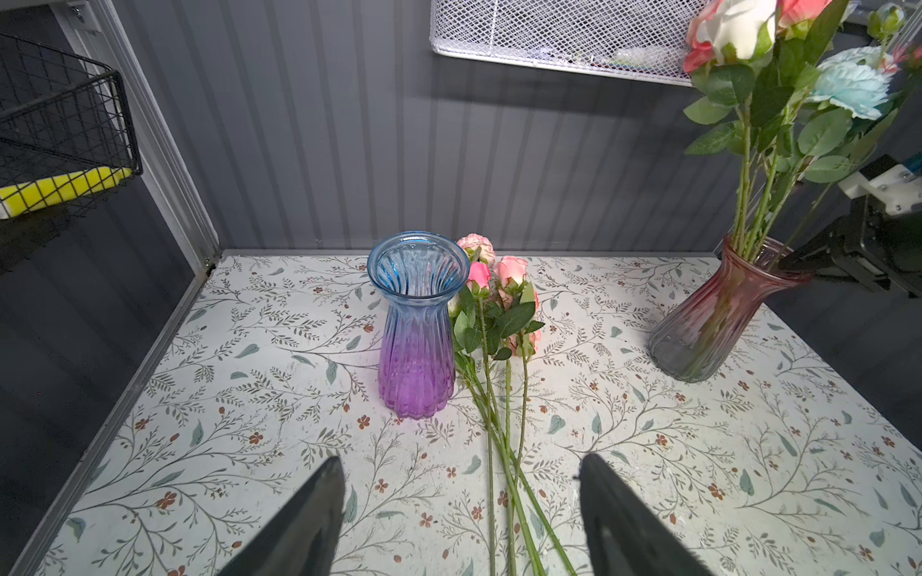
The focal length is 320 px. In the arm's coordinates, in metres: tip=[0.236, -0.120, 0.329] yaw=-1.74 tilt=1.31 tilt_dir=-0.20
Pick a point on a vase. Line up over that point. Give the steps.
Vase: at (418, 265)
Spot straight below the gripper: below the picture
Offset right in the picture ≈ -0.031 m
Offset up in the picture ≈ 0.248 m
Picture right, in the arm's axes = (cos(yaw), sin(yaw)) = (cos(-1.74), sin(-1.74)) = (-0.168, -0.986)
Picture up, in the arm's axes = (-sin(yaw), cos(yaw)) = (0.986, -0.168)
Move = offset right × picture right + offset up × picture up = -0.031 × (-0.168, -0.986) + 0.248 × (0.986, -0.168) = (0.250, -0.011) m
Target = tip + move = (0.236, -0.120) + (0.250, -0.011) = (0.486, -0.131) m
Distance to move = √(0.250² + (-0.011)²) = 0.250 m
Lined up to begin with (within 0.02 m)? 0.250 ≥ 0.02, so no
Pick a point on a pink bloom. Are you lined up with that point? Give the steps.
Pink bloom: at (478, 274)
Spot straight below the gripper: below the picture
Offset right in the picture ≈ 0.058 m
Offset up in the picture ≈ 0.371 m
Picture right, in the arm's axes = (cos(yaw), sin(yaw)) = (cos(-1.74), sin(-1.74)) = (-0.168, -0.986)
Picture up, in the arm's axes = (-sin(yaw), cos(yaw)) = (0.986, -0.168)
Move = offset right × picture right + offset up × picture up = 0.058 × (-0.168, -0.986) + 0.371 × (0.986, -0.168) = (0.356, -0.120) m
Target = tip + move = (0.236, -0.120) + (0.356, -0.120) = (0.592, -0.240) m
Distance to move = √(0.356² + (-0.120)²) = 0.376 m
Lined up (within 0.02 m)? 0.376 ≥ 0.02, so no
